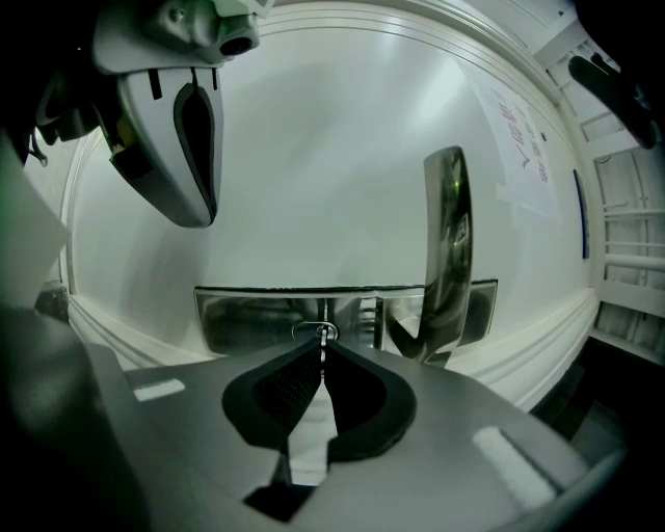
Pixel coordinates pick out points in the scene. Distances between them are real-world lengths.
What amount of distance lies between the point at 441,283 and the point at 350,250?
0.08m

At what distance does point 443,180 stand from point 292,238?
0.12 metres

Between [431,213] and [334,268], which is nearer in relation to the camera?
[431,213]

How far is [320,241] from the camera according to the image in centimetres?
13.4

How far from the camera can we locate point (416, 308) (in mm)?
121

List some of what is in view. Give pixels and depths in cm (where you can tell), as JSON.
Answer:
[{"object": "chrome door handle", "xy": [446, 244], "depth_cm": 7.0}, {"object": "shiny lock plate", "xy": [249, 318], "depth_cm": 12.8}, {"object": "small metal key", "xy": [324, 340]}]

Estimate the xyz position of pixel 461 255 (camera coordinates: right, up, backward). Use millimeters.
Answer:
(64, 4, -63)

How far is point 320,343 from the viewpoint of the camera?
4.08 inches

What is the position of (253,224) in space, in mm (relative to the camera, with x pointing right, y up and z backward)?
(-71, 35, -132)

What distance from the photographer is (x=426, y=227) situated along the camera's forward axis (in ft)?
0.44

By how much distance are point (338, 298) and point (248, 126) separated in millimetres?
196

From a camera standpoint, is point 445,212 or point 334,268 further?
point 334,268

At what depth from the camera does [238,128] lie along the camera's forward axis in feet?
0.40

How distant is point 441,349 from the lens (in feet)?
0.22

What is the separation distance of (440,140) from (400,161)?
0.06 meters

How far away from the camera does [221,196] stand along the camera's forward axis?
5.07 inches

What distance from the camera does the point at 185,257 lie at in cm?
13.2
